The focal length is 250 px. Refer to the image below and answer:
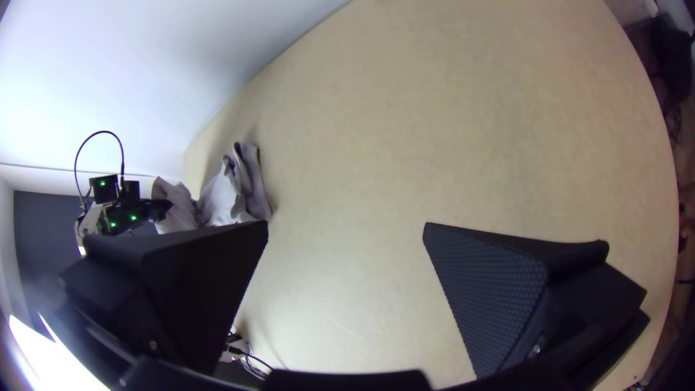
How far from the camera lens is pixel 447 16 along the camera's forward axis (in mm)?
272

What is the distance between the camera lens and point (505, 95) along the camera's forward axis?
0.231 metres

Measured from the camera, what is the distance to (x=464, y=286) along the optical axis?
71mm

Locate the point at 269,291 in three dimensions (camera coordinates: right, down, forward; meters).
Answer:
(-0.161, 0.266, 0.459)

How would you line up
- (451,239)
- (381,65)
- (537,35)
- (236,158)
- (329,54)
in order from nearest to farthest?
1. (451,239)
2. (537,35)
3. (381,65)
4. (329,54)
5. (236,158)

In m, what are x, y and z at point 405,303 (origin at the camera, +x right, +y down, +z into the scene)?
(0.079, 0.184, 0.287)

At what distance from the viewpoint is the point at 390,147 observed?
31.8cm

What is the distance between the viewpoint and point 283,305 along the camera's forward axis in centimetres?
43.2

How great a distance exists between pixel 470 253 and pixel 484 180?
0.688 ft

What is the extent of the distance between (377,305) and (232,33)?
1.793ft

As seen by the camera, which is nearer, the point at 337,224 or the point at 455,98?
the point at 455,98

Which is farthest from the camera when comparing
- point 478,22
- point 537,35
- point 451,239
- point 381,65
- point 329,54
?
point 329,54

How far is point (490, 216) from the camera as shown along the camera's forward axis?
9.35 inches

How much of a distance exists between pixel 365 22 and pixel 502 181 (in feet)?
1.007

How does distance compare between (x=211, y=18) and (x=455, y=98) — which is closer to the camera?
(x=455, y=98)

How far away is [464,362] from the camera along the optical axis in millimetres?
224

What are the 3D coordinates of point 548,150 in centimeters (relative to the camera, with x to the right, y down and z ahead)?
(21.6, -1.5, 20.1)

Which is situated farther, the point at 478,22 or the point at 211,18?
the point at 211,18

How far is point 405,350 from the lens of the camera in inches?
10.89

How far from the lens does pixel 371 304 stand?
317 mm

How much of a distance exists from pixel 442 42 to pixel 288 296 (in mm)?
497

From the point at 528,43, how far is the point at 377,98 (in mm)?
219
